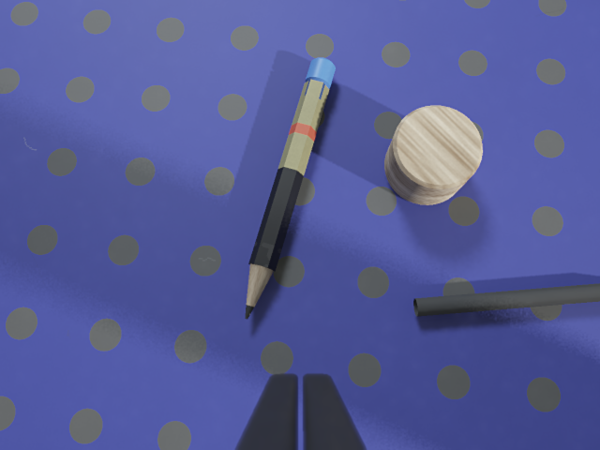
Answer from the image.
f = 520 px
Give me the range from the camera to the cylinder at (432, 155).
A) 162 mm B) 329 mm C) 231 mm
A

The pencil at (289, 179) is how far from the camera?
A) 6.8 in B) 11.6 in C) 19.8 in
A

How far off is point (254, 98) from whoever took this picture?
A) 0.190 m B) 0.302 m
A

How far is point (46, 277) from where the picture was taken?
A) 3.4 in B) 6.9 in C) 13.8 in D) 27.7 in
B

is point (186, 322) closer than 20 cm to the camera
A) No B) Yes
B

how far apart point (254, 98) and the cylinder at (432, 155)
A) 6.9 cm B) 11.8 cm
A

